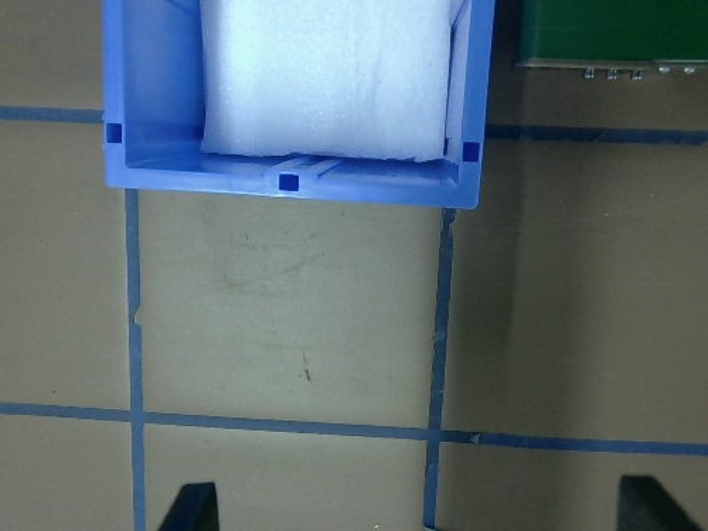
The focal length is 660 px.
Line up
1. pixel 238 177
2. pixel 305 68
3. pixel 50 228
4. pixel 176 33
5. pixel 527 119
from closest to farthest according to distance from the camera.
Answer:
pixel 238 177 < pixel 176 33 < pixel 305 68 < pixel 527 119 < pixel 50 228

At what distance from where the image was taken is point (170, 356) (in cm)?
52.2

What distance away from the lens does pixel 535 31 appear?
388mm

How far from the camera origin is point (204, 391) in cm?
52.6

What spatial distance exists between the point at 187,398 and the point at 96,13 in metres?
0.298

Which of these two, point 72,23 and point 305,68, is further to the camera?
point 72,23

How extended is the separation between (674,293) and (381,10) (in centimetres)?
29.6

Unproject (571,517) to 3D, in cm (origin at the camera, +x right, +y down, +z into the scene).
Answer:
(17.5, 20.3, 52.6)

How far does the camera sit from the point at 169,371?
52.5 cm

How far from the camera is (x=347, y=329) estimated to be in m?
0.508

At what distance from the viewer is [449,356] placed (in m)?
0.506

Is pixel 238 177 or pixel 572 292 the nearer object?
pixel 238 177

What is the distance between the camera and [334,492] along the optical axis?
53.6 centimetres

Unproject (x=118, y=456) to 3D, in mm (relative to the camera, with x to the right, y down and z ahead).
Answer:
(-194, 157, 543)

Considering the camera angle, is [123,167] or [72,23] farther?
[72,23]

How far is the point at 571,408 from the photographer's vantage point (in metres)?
0.509

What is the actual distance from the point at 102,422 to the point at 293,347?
172 mm

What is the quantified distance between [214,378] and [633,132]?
0.366 m

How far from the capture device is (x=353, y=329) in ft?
1.665

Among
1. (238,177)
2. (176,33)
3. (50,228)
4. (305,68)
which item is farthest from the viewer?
(50,228)

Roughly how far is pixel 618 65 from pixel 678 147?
4.36 inches

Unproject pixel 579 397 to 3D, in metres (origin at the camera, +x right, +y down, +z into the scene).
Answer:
(0.175, 0.102, 0.507)

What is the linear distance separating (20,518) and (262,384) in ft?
0.807
